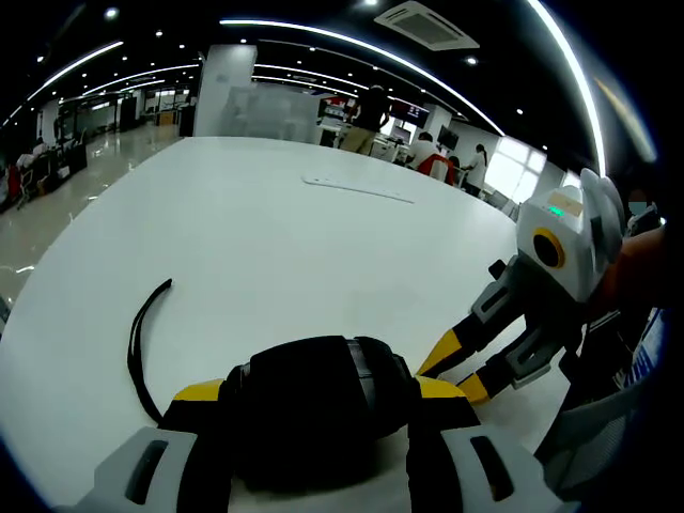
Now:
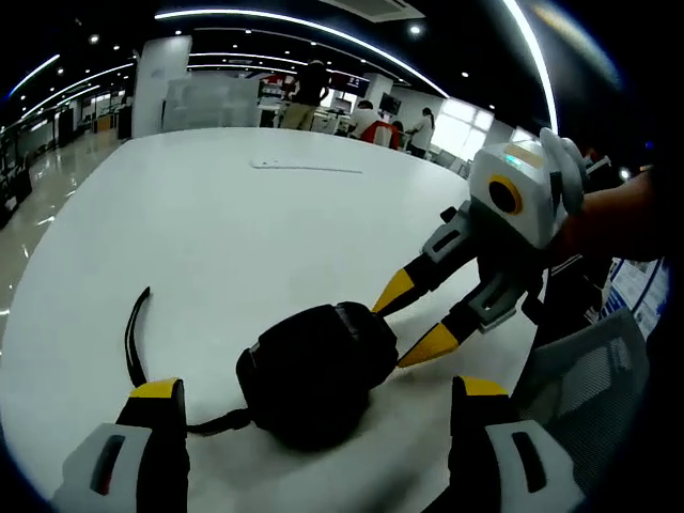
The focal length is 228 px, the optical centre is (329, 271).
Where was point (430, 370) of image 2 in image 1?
hidden
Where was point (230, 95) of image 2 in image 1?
[292, 110]
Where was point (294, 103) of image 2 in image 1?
[355, 126]
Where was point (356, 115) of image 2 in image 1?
[414, 146]
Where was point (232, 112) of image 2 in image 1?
[293, 127]
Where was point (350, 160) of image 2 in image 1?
[403, 189]
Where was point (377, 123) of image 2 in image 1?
[435, 156]
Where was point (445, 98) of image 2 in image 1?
[500, 136]
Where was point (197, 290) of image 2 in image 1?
[219, 293]
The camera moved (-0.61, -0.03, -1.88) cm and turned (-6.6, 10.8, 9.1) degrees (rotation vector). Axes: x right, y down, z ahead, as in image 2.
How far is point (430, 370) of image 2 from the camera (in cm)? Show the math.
Same point in image 1: hidden, so can't triangulate
Depth by eye ≈ 18.6 cm
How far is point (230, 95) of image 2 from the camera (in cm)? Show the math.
Same point in image 1: (292, 110)
Lens distortion: too large to triangulate
Depth by eye ≈ 76.8 cm
